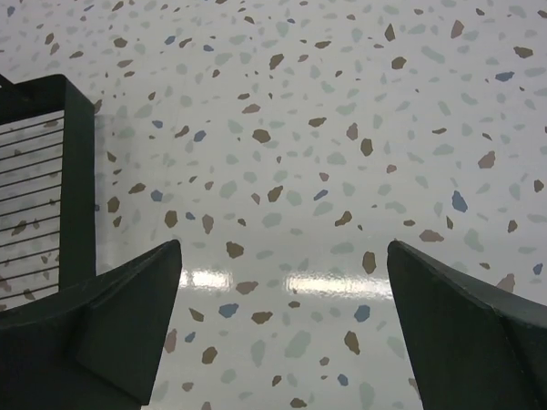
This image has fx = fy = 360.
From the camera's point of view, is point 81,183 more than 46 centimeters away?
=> No.
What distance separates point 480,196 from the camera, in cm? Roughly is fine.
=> 33 centimeters.
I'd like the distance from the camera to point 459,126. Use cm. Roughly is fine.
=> 36 centimeters.
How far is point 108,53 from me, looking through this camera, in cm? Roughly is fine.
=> 48 centimeters.
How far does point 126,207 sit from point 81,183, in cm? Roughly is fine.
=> 5 centimeters.
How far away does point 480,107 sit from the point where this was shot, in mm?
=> 360 millimeters.
